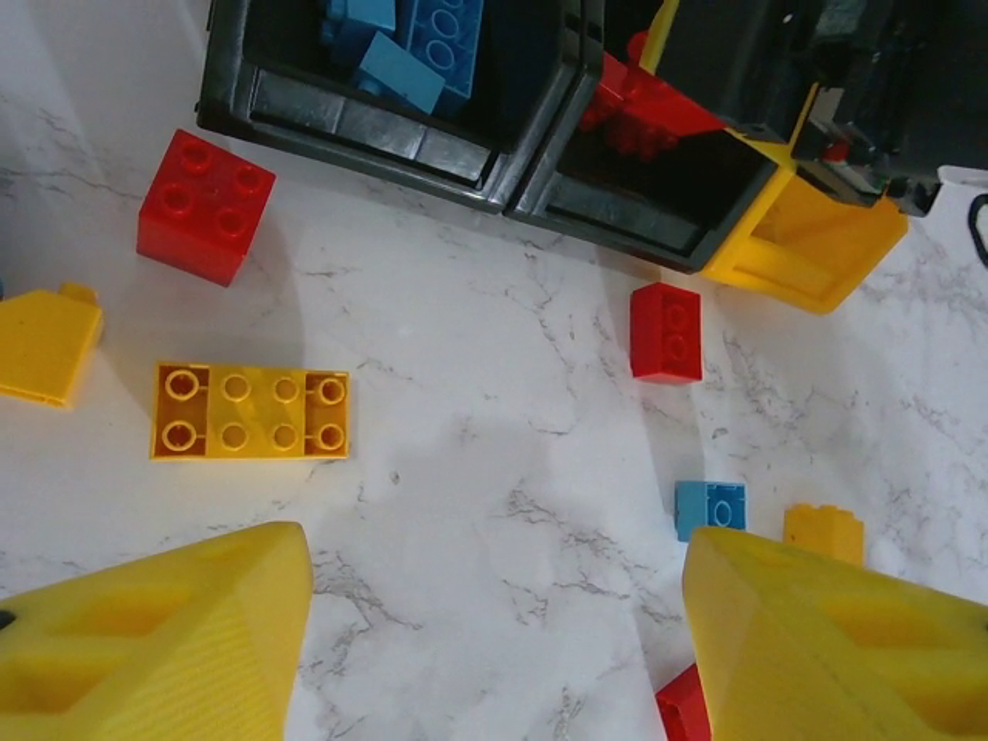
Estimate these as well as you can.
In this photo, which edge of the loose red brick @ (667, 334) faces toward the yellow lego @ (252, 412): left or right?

Left

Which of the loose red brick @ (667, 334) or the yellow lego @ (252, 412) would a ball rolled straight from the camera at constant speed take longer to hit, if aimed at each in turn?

The loose red brick

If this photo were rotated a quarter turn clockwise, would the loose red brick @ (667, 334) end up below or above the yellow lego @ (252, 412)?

Below

